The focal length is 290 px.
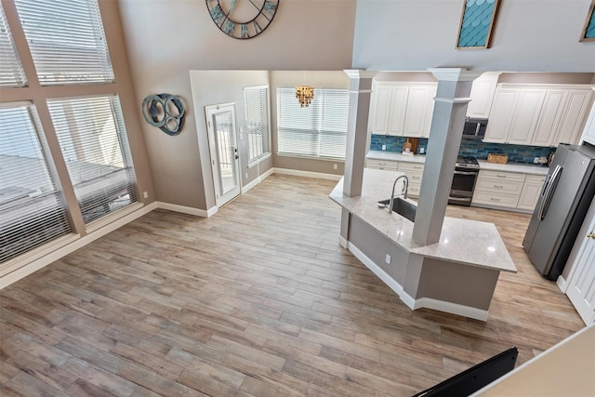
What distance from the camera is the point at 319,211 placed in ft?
18.4

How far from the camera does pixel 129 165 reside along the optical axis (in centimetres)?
505

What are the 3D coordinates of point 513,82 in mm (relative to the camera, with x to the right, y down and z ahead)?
(3925, -2110, 5188)

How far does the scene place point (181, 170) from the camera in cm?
516

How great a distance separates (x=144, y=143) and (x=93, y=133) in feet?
2.90

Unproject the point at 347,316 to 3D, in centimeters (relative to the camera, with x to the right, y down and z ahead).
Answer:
(55, 130, 315)

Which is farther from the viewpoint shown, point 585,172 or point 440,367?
point 585,172

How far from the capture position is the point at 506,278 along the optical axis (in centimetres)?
379

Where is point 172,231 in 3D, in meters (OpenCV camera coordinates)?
(-2.13, 0.56, 4.88)

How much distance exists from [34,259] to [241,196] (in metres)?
3.47

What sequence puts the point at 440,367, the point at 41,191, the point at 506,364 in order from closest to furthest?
the point at 506,364 → the point at 440,367 → the point at 41,191

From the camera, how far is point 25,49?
11.4 ft

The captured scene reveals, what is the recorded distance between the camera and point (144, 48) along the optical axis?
4520 millimetres

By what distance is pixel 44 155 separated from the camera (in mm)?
3820

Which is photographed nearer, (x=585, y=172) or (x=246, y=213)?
(x=585, y=172)

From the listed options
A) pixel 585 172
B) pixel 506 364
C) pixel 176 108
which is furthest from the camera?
pixel 176 108

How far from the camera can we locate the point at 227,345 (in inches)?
112

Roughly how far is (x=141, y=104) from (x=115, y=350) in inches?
152

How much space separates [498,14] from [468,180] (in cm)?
395

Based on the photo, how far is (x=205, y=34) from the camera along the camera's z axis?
398 cm

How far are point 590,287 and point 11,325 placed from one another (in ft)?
20.2

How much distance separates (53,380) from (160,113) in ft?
12.6
